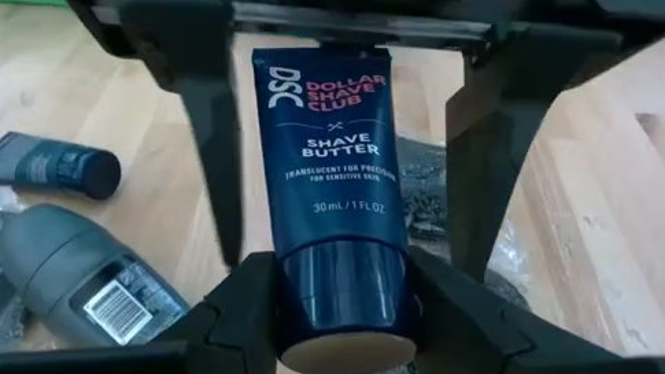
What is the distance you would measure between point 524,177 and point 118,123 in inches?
10.19

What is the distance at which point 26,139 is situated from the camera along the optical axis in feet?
0.833

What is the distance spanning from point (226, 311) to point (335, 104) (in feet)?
0.188

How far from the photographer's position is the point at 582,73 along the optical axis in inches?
5.32

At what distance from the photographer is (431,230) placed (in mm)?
230

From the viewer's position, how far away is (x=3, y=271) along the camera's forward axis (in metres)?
0.187

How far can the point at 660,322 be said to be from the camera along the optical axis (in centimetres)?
21.1

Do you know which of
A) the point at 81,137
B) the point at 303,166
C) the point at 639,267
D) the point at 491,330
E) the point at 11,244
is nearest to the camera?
the point at 491,330

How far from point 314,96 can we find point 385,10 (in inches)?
1.78

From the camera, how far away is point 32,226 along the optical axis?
0.179 meters

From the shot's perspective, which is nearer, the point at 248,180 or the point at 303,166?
the point at 303,166

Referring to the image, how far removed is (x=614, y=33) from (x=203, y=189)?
0.661 ft

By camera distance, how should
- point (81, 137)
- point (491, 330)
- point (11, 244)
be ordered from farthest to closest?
1. point (81, 137)
2. point (11, 244)
3. point (491, 330)

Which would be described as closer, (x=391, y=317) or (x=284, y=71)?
(x=391, y=317)

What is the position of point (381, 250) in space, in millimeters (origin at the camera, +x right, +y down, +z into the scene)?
(10, 13, 92)

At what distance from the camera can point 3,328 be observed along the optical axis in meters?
0.179

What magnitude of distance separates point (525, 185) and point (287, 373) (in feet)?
0.562

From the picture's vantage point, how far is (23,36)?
0.356 metres

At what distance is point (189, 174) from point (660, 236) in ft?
0.849

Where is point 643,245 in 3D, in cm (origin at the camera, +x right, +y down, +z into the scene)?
(16.0, 3.0, 23.9)

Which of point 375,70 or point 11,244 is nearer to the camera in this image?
point 375,70

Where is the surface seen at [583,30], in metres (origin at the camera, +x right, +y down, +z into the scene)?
(0.067, -0.042, 0.123)

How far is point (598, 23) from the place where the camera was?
0.413 feet
